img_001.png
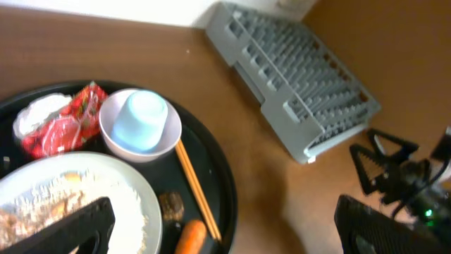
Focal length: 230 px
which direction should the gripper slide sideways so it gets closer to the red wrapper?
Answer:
Left.
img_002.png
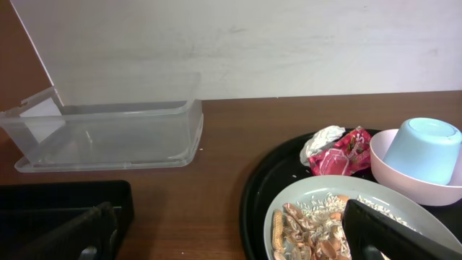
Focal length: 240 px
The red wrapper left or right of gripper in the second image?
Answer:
Right.
